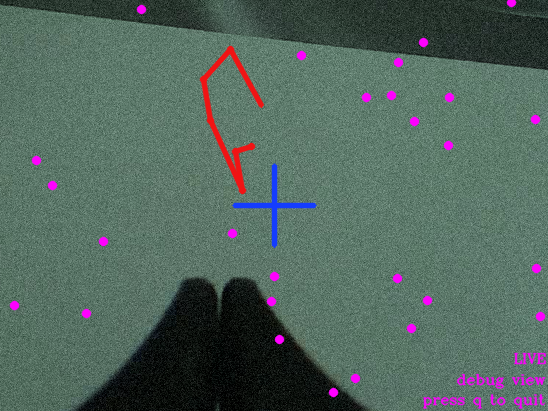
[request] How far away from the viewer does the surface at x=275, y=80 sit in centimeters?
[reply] around 60.7 cm
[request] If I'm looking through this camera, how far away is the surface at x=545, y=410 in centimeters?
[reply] around 34.4 cm
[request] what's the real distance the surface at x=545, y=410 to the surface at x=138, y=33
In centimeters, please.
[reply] around 48.7 cm
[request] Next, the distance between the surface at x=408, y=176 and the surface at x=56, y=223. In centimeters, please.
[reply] around 26.2 cm
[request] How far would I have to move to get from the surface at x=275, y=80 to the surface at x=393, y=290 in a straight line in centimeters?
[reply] around 27.7 cm
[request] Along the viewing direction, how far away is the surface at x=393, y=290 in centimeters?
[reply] around 39.6 cm
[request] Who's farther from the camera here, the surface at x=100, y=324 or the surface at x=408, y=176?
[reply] the surface at x=408, y=176
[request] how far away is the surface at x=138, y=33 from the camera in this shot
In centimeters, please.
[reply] around 64.3 cm
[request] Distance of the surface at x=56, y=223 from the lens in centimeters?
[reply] around 38.7 cm
